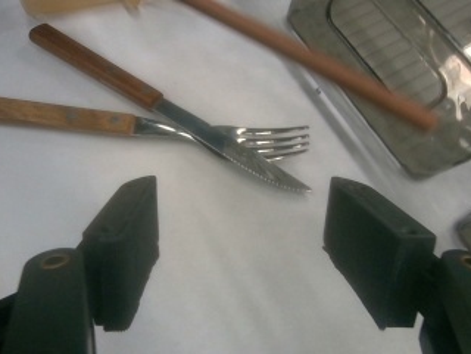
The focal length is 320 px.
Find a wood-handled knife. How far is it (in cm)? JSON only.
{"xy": [47, 37], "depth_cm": 20.6}
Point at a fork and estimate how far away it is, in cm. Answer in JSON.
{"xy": [278, 143], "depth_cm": 20.2}
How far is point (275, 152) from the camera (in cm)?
20.1
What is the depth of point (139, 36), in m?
0.223
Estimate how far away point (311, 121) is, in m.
0.211
